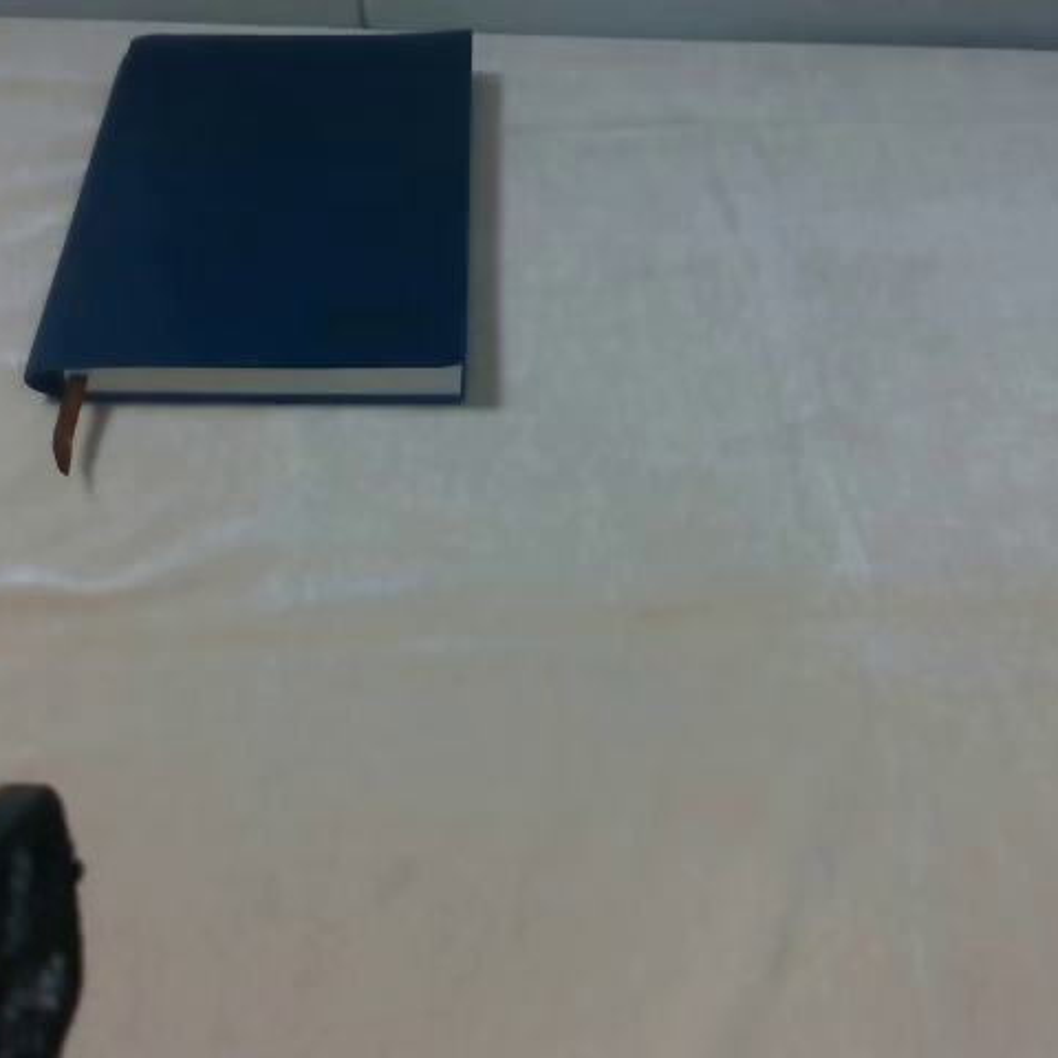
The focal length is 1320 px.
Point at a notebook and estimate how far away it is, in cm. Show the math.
Location: (265, 212)
Edge pixels: (62, 252), (468, 252)
Apparent size = 468 − 62 = 406 px
Physical size ≈ 15.6 cm
Depth = focal length × physical size / apparent size = 1320 × 15.6 / 406 = 50.7 cm
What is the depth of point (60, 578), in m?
0.440
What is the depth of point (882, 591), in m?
0.446
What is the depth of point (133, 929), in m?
0.370
